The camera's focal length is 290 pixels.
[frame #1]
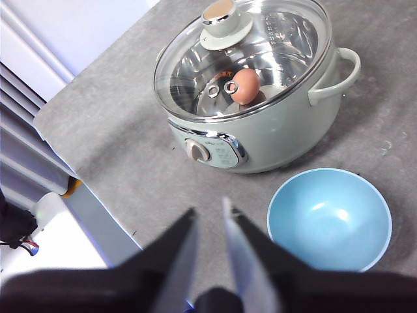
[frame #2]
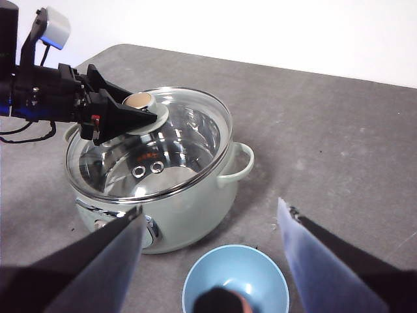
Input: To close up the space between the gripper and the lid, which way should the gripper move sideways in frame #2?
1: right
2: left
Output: 2: left
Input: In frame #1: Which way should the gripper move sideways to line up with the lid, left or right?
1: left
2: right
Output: 2: right
